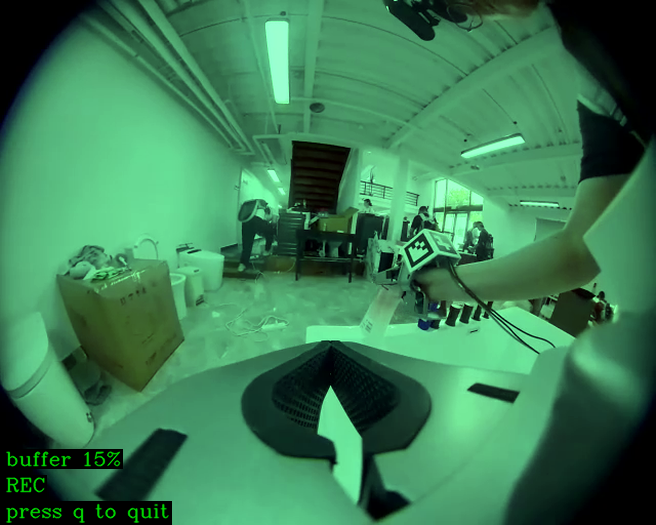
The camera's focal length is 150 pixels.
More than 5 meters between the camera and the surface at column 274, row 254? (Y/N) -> N
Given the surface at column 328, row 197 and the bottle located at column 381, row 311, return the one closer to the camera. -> the bottle located at column 381, row 311
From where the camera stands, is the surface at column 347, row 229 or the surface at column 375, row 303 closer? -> the surface at column 375, row 303
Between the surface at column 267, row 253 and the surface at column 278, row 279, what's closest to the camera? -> the surface at column 278, row 279
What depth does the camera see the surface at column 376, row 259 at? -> 2.69 meters
